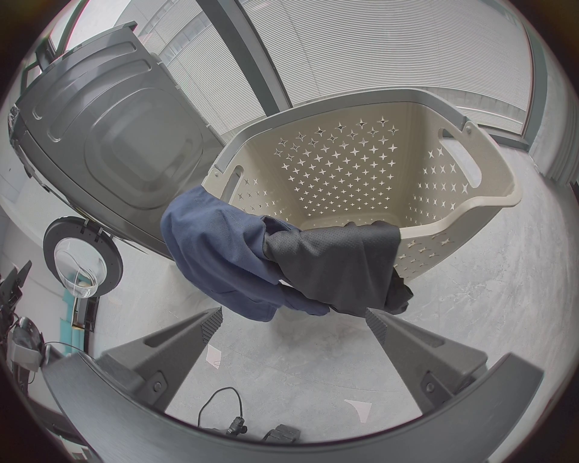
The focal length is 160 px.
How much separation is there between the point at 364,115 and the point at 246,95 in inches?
27.16

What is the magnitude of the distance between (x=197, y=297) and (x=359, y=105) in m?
0.792

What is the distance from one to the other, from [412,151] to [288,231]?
11.76 inches

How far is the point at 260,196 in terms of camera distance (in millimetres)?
343

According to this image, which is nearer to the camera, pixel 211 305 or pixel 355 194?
pixel 355 194

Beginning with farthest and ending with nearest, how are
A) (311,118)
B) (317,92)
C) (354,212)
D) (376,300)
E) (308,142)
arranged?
(317,92) → (354,212) → (308,142) → (311,118) → (376,300)

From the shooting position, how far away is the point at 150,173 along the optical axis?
0.859 ft

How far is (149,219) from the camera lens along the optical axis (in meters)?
0.270

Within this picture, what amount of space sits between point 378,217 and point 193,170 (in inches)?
21.82

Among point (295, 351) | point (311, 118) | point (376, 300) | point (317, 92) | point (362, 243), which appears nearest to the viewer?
point (362, 243)

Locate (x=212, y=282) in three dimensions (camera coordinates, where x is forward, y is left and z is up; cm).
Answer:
(18.2, 9.9, -6.6)

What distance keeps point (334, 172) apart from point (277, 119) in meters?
0.175

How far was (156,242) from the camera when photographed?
11.29 inches

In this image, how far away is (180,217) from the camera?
0.490ft

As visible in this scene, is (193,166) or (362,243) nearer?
(362,243)

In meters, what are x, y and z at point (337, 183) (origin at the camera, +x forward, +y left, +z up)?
(0.380, -0.123, 0.121)

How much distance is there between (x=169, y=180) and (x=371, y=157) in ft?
1.527

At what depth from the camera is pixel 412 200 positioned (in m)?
0.304

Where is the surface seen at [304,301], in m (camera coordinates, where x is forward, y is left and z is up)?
(0.248, -0.024, -0.119)

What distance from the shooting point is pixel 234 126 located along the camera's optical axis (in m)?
0.777

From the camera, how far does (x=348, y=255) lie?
125 mm

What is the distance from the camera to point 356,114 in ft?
0.740

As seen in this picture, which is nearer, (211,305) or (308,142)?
(308,142)
